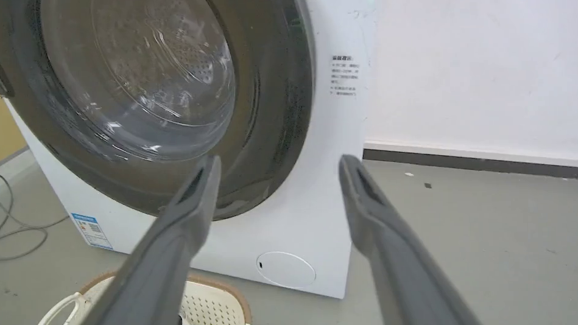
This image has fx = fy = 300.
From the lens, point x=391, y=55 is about 31.7in away.
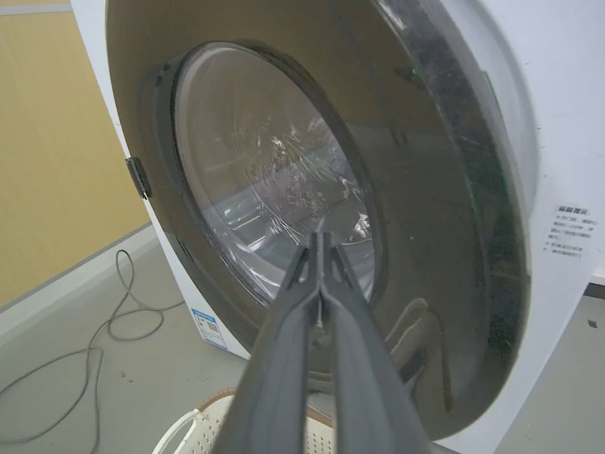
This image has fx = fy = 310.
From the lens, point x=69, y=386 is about 28.2in away.
